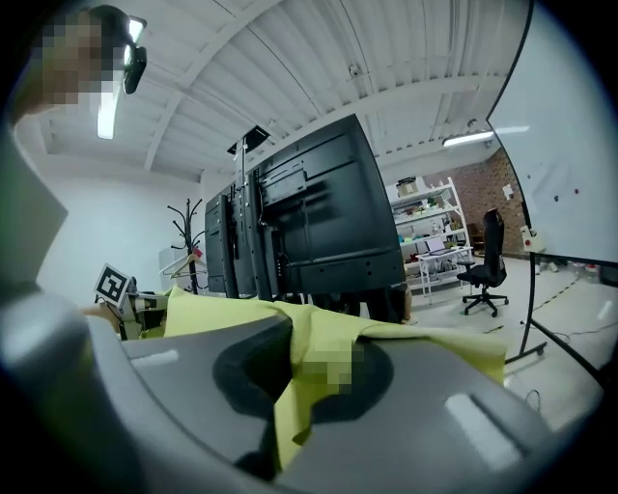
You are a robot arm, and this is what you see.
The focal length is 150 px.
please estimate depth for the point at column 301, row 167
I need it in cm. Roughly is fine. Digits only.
46
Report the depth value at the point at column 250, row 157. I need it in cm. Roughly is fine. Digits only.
216
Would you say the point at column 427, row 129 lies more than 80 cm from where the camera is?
yes
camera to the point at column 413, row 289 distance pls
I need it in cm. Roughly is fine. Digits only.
248
